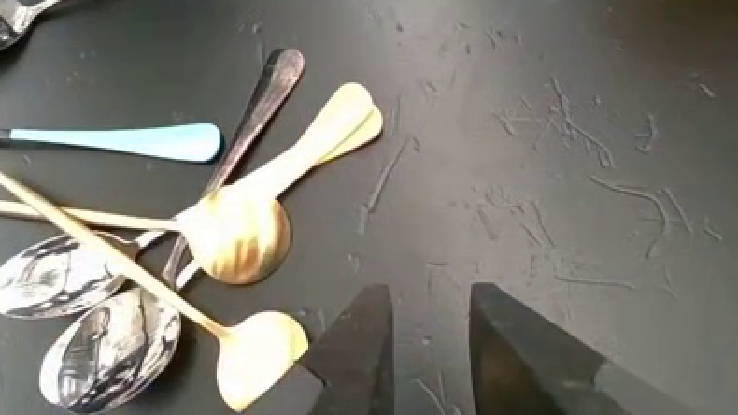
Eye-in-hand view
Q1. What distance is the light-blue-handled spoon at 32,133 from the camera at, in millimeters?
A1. 289 millimeters

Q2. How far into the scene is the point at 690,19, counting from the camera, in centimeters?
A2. 27.5 centimeters

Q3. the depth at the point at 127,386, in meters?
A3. 0.229 meters

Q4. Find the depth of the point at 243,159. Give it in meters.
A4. 0.277 meters

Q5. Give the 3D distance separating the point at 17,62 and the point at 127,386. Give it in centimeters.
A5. 18.3 centimeters

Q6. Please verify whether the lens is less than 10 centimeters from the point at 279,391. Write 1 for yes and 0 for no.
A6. 1

